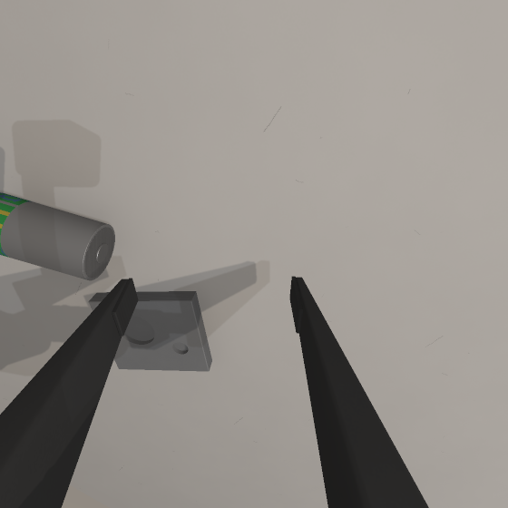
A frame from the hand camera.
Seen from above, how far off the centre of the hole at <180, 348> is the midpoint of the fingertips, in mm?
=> 76
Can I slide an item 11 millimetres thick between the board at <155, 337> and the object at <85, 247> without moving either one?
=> yes
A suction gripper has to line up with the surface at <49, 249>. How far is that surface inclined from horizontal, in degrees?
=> 18
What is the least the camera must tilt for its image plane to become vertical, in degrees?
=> 60
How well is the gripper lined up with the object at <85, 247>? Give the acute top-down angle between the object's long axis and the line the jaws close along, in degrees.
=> 15
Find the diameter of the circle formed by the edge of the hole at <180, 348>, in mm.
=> 11
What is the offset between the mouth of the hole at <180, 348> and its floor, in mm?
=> 3
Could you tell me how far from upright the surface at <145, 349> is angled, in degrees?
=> 90
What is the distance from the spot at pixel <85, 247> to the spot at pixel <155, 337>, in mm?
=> 83
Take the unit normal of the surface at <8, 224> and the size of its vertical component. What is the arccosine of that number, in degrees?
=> 40
